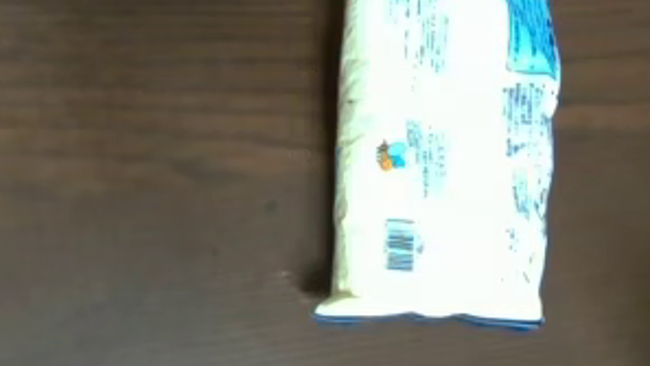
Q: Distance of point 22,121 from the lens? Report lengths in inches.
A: about 13.5 inches
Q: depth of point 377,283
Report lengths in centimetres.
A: about 33.1 centimetres
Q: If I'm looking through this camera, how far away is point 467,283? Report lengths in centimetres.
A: about 34.6 centimetres
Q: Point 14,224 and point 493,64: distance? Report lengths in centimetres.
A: about 24.9 centimetres
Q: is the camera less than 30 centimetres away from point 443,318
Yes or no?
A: no
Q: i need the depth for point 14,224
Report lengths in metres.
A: about 0.335 metres
